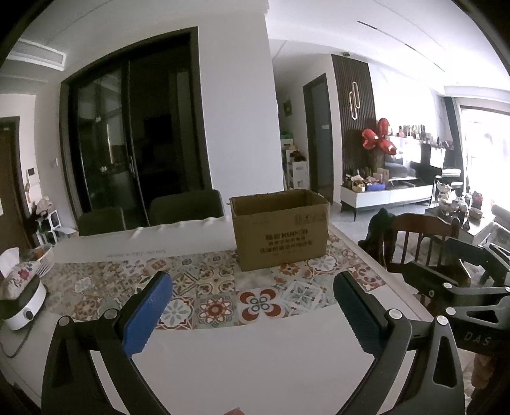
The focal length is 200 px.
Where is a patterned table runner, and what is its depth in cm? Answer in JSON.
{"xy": [220, 294], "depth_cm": 40.8}
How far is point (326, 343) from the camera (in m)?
0.26
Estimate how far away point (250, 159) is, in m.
1.53
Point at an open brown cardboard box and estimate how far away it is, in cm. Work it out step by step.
Pixel: (280, 231)
Opposite edges: (234, 235), (328, 223)
Apparent size = √((328 - 234)² + (235 - 223)²) = 95 px
Physical size ≈ 22.8 cm
Distance from the camera = focal length × physical size / apparent size = 200 × 22.8 / 95 = 48.0 cm
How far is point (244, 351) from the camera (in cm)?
26.6
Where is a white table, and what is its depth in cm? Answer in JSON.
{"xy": [255, 361], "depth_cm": 24.8}
